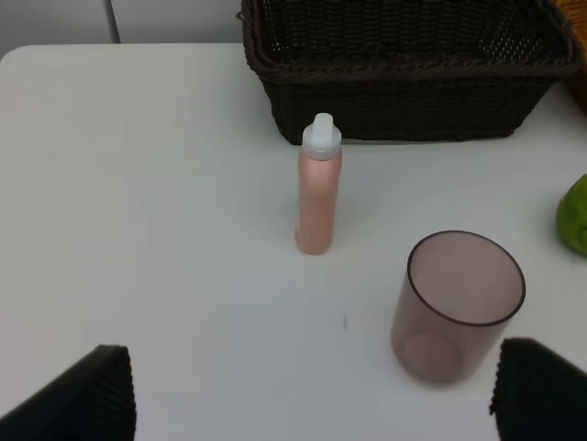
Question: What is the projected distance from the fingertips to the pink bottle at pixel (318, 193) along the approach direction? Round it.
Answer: Around 11 in forward.

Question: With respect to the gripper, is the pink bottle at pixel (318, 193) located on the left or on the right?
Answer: Confirmed: right.

